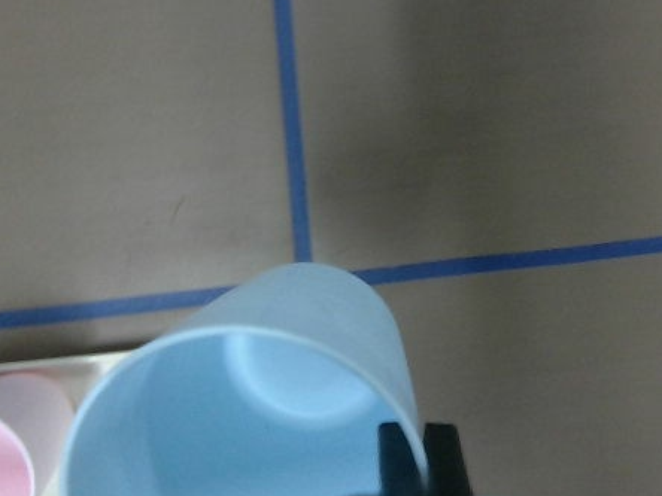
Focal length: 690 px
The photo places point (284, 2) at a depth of 38.5cm.
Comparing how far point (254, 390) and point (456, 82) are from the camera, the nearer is point (254, 390).
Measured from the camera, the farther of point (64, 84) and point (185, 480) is point (64, 84).
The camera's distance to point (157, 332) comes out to 41.2cm.
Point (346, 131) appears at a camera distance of 39.6cm.
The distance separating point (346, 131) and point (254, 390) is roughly 21.3cm.
